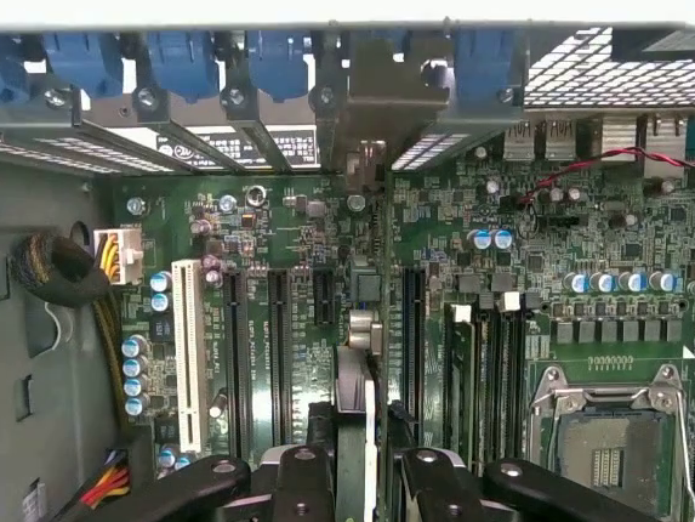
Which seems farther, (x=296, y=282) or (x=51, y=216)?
(x=296, y=282)

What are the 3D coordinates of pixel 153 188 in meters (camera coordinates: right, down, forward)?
(-0.089, -0.033, 0.215)

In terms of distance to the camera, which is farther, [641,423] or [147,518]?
[641,423]

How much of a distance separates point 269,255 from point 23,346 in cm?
10.2

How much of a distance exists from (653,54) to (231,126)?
0.091m

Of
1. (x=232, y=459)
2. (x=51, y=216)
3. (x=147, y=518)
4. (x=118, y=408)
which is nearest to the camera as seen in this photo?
(x=147, y=518)

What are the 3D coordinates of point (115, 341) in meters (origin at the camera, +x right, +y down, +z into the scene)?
(-0.107, 0.037, 0.215)

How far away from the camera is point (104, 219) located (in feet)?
0.705

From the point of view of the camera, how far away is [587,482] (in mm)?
231

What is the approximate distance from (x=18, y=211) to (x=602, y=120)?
21.8 centimetres

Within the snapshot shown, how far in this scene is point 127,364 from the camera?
212mm

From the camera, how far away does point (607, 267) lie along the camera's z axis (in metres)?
0.226

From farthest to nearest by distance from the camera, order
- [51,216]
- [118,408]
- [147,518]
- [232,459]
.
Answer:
[118,408] > [51,216] > [232,459] > [147,518]

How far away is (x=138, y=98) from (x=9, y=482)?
13.6cm

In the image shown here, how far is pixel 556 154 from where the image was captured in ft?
0.670

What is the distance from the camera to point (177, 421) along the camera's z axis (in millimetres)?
219

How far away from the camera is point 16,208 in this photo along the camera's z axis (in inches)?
6.21

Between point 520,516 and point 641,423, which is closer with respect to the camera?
point 520,516

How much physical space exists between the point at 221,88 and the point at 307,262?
4.82 inches

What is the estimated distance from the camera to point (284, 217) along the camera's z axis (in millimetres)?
219

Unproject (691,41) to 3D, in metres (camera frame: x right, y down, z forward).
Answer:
(0.058, -0.037, 0.082)

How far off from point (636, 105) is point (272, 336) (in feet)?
0.575

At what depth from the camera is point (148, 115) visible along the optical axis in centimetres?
10.8
